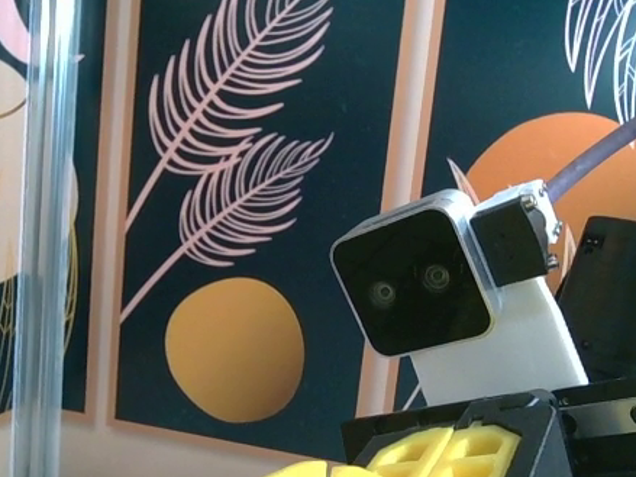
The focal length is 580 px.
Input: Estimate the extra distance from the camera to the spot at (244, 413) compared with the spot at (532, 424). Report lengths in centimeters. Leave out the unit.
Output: 55.5
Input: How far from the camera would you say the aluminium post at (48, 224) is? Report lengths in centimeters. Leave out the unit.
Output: 70.5
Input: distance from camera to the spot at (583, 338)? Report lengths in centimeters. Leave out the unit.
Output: 21.7
